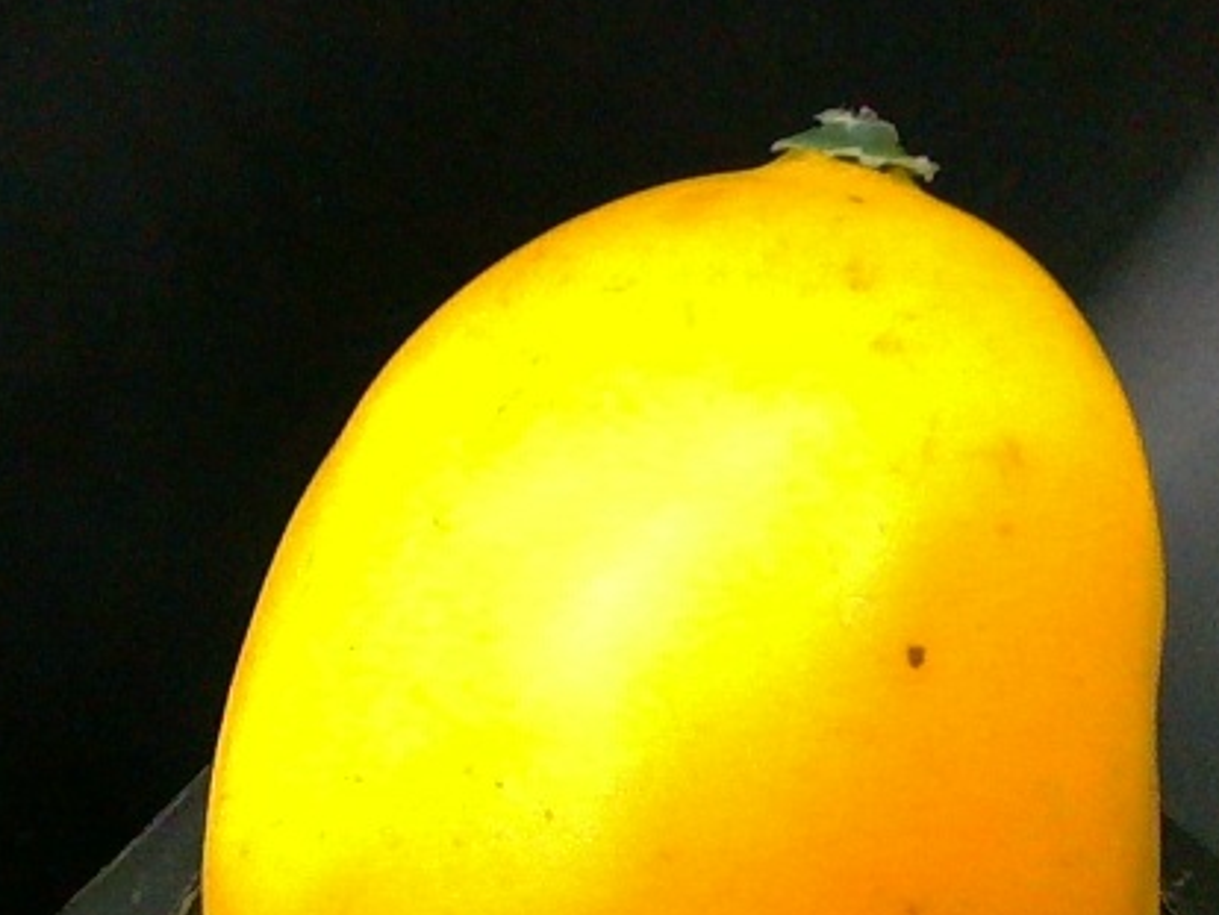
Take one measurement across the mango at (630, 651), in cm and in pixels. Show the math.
True span ≈ 5.6 cm
Edge pixels: (242, 651), (1158, 651)
Span in pixels = 1158 - 242 = 916 px
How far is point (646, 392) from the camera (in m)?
0.06
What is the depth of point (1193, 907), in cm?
7.4
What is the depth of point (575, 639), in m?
0.06
